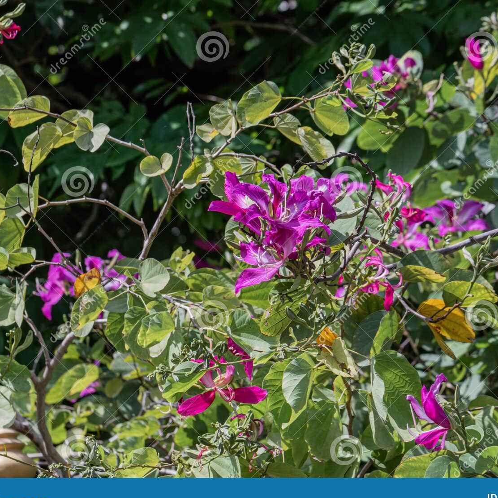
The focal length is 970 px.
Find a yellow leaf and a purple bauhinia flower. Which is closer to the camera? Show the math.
Yellow leaf: pixel (447, 321), depth ~ 120.2 cm
Purple bauhinia flower: pixel (277, 220), depth ~ 103.9 cm
Comparison: 103.9 < 120.2
Closer to the camera: purple bauhinia flower
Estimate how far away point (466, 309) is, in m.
1.20
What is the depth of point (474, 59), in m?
1.65
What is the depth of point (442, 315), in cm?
120.4
